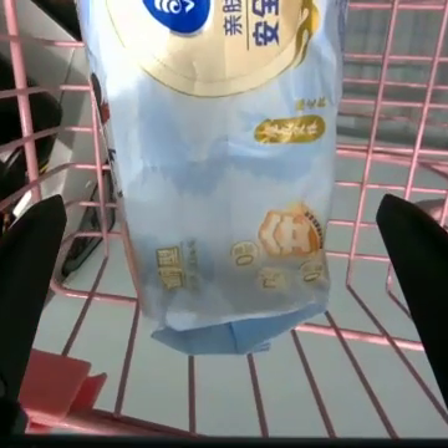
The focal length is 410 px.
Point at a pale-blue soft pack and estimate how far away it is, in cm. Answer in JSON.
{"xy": [215, 69], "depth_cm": 10.9}
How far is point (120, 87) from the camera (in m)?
0.11
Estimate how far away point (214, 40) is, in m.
0.11
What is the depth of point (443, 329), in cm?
10.1
